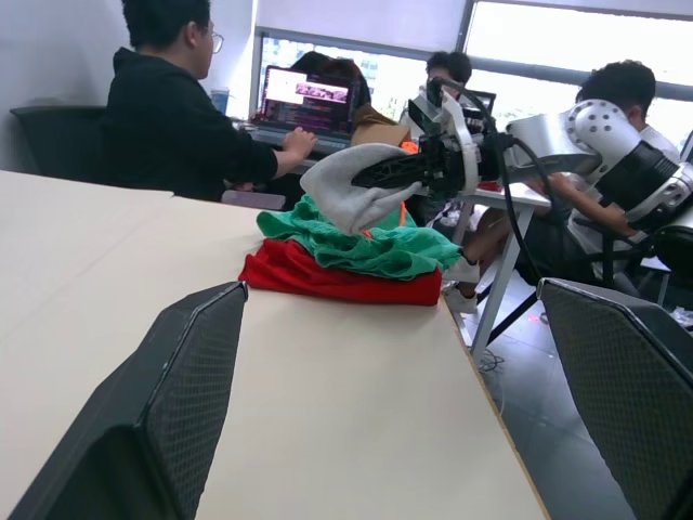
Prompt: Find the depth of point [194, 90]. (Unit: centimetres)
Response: 91.8 centimeters

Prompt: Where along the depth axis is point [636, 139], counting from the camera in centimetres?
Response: 35.3 centimeters

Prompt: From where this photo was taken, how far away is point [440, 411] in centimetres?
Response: 32.9 centimeters

